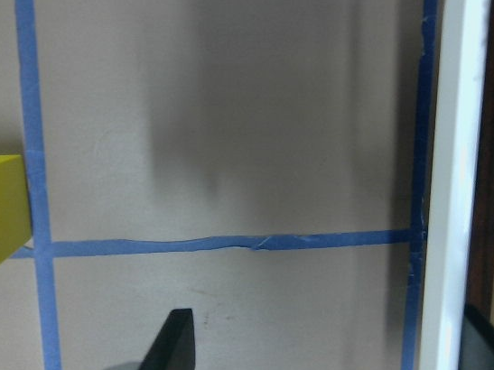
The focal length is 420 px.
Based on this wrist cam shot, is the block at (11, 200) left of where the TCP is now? Yes.
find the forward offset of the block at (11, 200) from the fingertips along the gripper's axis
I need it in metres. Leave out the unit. 0.069
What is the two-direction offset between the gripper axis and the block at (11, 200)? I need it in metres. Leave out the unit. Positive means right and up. [-0.162, 0.031]
